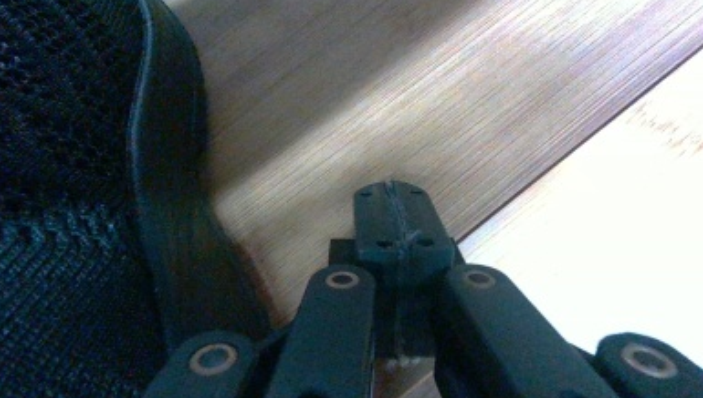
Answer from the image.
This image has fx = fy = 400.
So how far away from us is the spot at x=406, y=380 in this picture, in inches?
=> Around 3.3in.
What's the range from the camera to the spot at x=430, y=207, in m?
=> Its depth is about 0.090m.
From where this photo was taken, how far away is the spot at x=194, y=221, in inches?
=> Approximately 4.0in.
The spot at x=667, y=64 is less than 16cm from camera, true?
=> yes
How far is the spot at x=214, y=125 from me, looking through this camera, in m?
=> Estimated at 0.146m.
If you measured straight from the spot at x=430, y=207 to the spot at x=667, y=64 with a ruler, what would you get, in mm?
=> Approximately 88mm.
